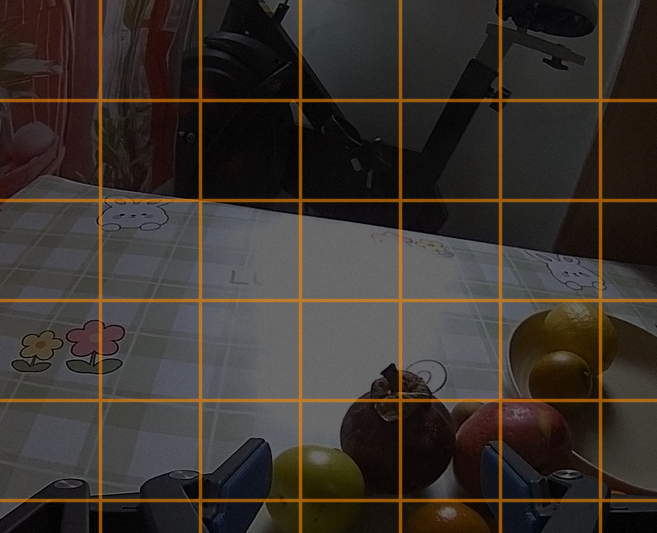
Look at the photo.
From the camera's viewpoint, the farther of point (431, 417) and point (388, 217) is point (388, 217).
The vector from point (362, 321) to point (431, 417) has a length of 15.3 cm.
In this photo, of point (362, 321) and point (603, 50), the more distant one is point (603, 50).
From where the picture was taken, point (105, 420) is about 27.3 cm away.
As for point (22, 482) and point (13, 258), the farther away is point (13, 258).
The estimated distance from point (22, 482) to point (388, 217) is 102.5 cm.
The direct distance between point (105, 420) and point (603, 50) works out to 130.6 cm.
